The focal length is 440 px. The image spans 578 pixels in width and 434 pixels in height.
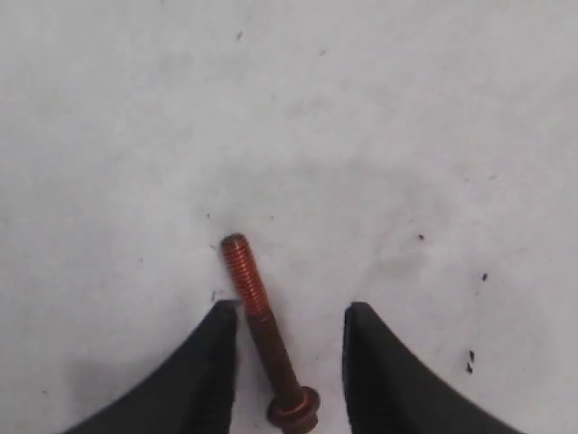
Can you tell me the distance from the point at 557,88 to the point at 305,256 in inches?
5.64

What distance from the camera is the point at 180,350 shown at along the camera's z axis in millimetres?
82

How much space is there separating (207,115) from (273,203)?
0.04 meters

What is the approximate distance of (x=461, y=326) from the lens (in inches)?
8.48

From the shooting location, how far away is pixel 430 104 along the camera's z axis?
0.629 feet

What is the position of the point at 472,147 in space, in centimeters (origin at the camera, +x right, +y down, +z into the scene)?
(8.1, -2.3, 20.2)

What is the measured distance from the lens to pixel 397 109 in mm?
188

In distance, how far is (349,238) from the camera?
192 millimetres

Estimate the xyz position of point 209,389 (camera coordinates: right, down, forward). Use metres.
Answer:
(-0.014, 0.031, 0.071)

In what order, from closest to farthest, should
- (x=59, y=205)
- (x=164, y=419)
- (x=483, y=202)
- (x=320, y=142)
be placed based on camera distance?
(x=164, y=419) < (x=59, y=205) < (x=320, y=142) < (x=483, y=202)

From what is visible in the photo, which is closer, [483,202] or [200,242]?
[200,242]

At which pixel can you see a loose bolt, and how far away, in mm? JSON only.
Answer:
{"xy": [263, 335], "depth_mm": 178}

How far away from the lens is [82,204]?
15.9 centimetres

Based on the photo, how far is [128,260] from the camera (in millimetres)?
167

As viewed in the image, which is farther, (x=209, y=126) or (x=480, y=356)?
(x=480, y=356)

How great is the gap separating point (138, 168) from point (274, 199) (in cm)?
5.3

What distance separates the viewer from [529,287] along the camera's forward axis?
0.22 m

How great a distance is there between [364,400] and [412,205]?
0.401ft
